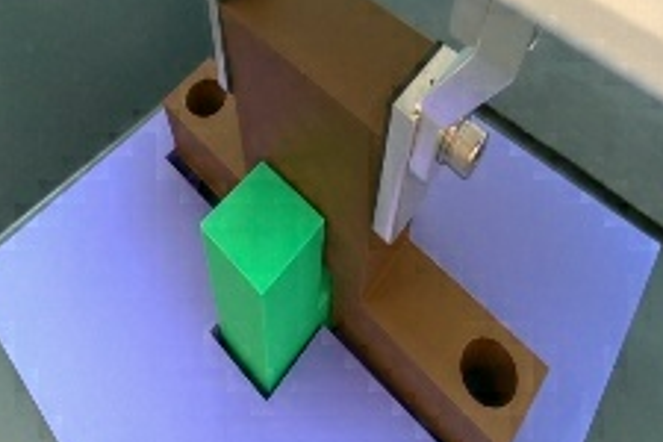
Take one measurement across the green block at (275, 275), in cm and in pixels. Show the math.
Real size ≈ 4.2 cm
Endpoints: (213, 287), (326, 267)
Apparent size = √((326 - 213)² + (287 - 267)²) = 115 px
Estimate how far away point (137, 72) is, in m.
0.319
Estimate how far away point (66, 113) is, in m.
0.291
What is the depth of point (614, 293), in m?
0.203
